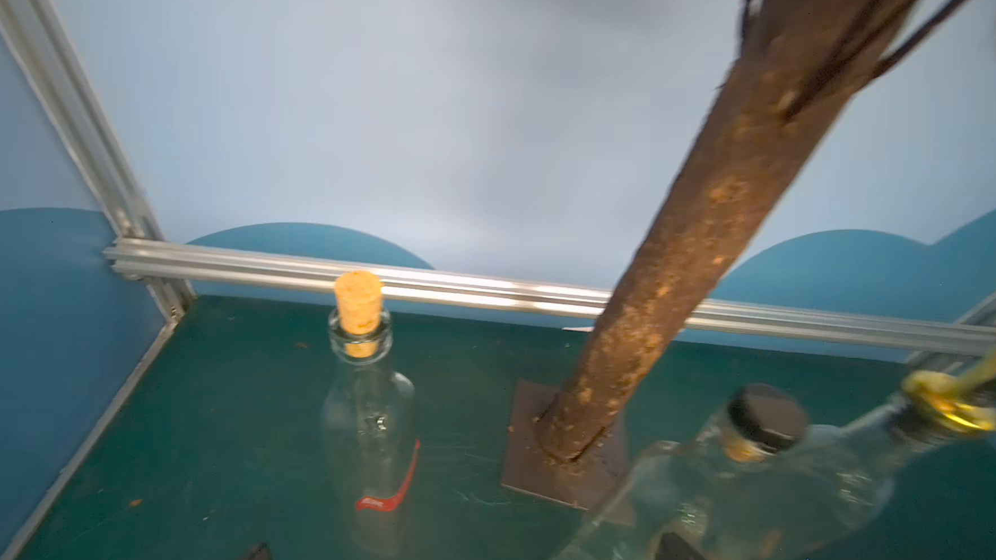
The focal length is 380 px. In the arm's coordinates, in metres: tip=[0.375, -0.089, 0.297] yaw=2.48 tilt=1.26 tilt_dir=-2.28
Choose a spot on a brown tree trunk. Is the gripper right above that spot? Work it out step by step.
Brown tree trunk: pixel (776, 108)
Spot straight below the gripper: below the picture
Gap right in the picture ≈ 0.137 m
Gap up in the picture ≈ 0.158 m
Picture right, in the arm's axes = (cos(yaw), sin(yaw)) = (cos(2.48), sin(2.48)) = (-0.789, 0.614)
Picture up, in the arm's axes = (-sin(yaw), cos(yaw)) = (-0.614, -0.789)
Move = gap right × picture right + gap up × picture up = 0.137 × (-0.789, 0.614) + 0.158 × (-0.614, -0.789) = (-0.205, -0.041) m
New position = tip + move = (0.375, -0.089) + (-0.205, -0.041) = (0.170, -0.130) m
Distance to move = √((-0.205)² + (-0.041)²) = 0.209 m
Lined up (within 0.02 m)? 0.209 ≥ 0.02, so no
